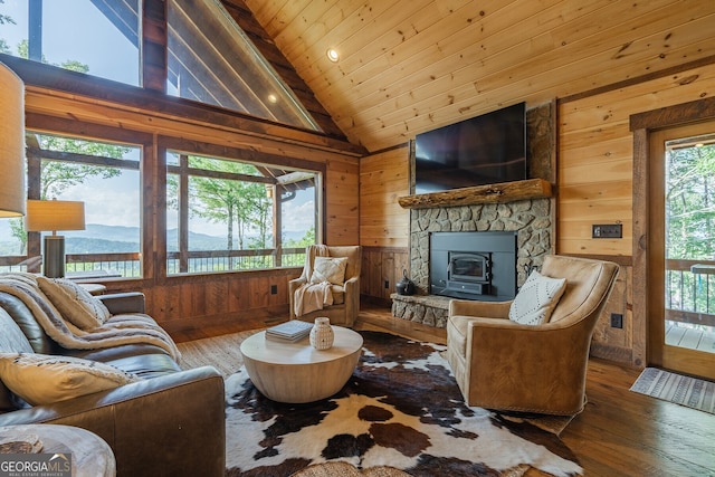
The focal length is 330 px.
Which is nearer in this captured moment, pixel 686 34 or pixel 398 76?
pixel 686 34

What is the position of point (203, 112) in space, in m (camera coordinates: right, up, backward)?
(-1.78, 1.46, -3.82)

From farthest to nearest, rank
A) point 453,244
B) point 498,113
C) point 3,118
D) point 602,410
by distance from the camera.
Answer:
point 453,244
point 498,113
point 602,410
point 3,118

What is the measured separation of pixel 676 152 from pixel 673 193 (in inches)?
13.1

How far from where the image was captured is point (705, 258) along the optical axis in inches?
102

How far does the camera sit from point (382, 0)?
315 centimetres

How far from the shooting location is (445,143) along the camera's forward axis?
13.3ft

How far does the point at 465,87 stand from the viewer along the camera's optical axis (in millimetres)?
3539

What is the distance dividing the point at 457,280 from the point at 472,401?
2.21 meters

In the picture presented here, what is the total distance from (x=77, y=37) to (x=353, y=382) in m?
4.16

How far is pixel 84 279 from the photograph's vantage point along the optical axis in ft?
10.9

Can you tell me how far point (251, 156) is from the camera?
14.3 ft

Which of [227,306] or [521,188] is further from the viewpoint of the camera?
[227,306]

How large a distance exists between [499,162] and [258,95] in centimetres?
319

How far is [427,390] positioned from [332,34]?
12.2 feet

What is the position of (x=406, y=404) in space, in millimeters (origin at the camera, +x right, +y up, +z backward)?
(304, -1042, -2070)

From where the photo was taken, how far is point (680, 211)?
267 cm

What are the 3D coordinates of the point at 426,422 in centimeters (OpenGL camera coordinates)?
(39, -105, -188)

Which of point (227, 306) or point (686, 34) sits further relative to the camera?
point (227, 306)

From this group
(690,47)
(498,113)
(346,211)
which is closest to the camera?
(690,47)

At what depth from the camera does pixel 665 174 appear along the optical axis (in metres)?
2.71

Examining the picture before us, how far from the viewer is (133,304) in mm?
2609

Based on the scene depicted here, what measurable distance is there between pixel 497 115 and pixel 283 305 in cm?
358
